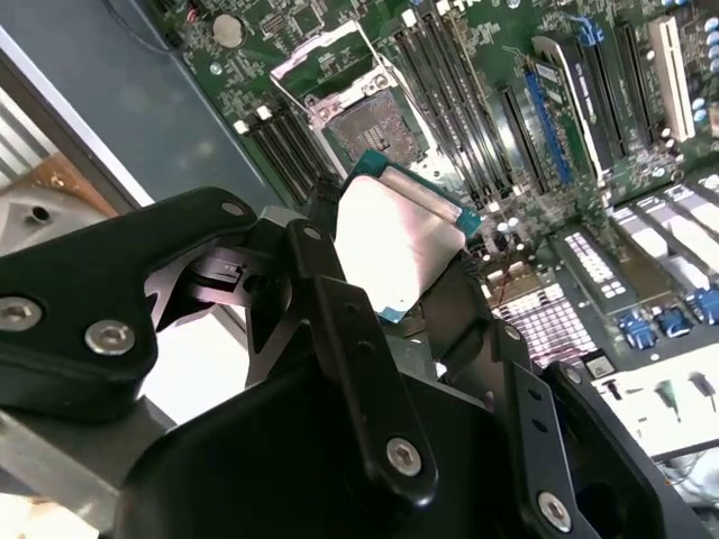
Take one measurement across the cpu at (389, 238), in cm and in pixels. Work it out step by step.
True span ≈ 4.2 cm
Edge pixels: (338, 204), (442, 274)
Span in the image = √((442 - 338)² + (274 - 204)²) = 125 px
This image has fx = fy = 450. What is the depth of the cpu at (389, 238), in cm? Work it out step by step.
Depth = focal length × true span / span in the image = 450 × 4.2 / 125 = 15.1 cm
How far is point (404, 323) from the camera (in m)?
0.398
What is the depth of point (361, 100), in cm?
31.7
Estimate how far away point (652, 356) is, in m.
0.259
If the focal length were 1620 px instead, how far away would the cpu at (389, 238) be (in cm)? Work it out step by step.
Depth = focal length × true span / span in the image = 1620 × 4.2 / 125 = 54.4 cm
